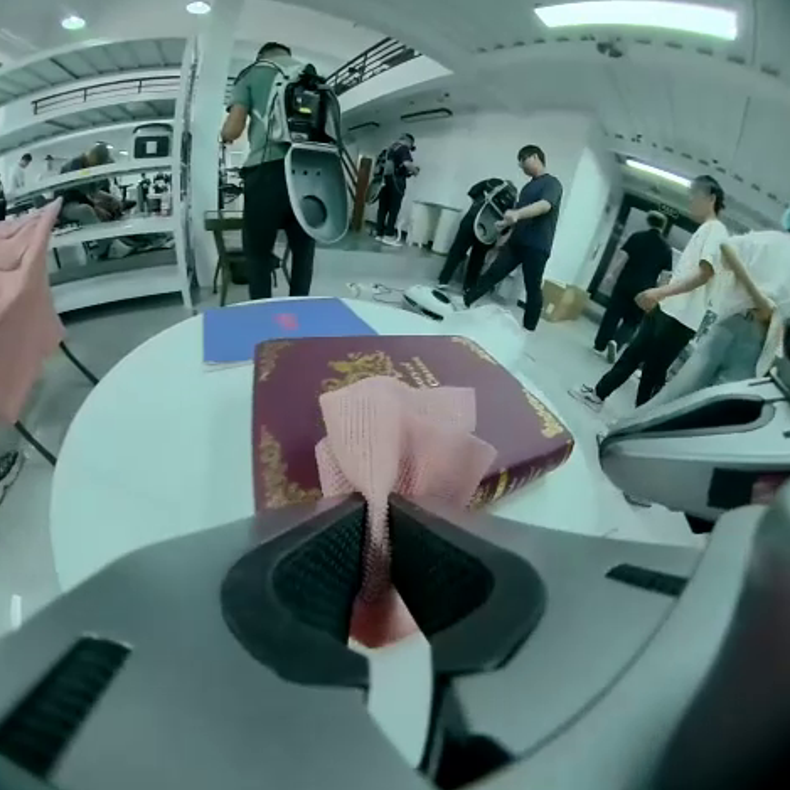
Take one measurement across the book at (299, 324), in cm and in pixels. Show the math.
Actual size ≈ 20.3 cm
Opposite edges: (204, 338), (358, 316)
Apparent size = √((358 − 204)² + (338 − 316)²) = 156 px
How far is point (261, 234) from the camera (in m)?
1.119
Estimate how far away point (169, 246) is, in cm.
191.9
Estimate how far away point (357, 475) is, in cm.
9.8
